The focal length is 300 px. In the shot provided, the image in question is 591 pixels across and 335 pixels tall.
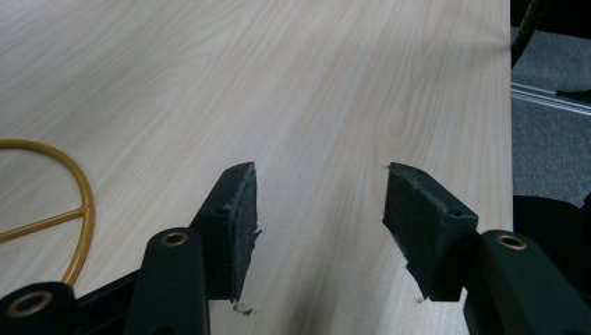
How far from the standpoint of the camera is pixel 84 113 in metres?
0.217

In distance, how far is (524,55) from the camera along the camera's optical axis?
1370 millimetres

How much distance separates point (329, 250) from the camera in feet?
0.513

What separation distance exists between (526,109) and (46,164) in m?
1.450

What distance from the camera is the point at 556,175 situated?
38.82 inches

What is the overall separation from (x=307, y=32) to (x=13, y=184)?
24.3 cm

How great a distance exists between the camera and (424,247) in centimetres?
8.1

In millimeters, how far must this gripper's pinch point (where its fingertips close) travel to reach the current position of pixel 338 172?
73

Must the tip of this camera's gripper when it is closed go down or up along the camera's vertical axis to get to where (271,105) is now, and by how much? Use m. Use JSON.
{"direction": "up", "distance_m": 0.053}

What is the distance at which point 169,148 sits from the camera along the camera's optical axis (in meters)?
0.198

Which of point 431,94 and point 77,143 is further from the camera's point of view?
point 431,94

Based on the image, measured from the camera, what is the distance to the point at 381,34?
0.272 meters

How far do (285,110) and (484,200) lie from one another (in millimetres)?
137

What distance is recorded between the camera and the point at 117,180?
0.601 ft

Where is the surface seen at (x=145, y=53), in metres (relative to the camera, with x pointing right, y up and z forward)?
(-0.129, 0.098, 0.258)

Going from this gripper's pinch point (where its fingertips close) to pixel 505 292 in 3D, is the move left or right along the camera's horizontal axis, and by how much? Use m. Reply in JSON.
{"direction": "right", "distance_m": 0.030}

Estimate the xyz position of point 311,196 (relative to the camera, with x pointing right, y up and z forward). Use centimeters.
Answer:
(0.9, -1.6, 17.5)

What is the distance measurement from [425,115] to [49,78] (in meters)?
0.291

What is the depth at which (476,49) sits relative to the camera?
0.257 metres

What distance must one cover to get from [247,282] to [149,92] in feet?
0.538

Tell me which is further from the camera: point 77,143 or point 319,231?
point 77,143

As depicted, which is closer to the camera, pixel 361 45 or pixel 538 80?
pixel 361 45

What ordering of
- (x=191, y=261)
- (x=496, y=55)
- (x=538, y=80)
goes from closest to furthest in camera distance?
(x=191, y=261)
(x=496, y=55)
(x=538, y=80)

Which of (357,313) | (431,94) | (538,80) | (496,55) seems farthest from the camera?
(538,80)

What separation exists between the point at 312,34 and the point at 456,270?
0.812 ft

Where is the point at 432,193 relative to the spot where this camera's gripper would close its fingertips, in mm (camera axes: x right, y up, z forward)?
(27, 1, -33)

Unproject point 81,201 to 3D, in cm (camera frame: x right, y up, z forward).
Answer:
(-12.4, -2.0, 17.4)
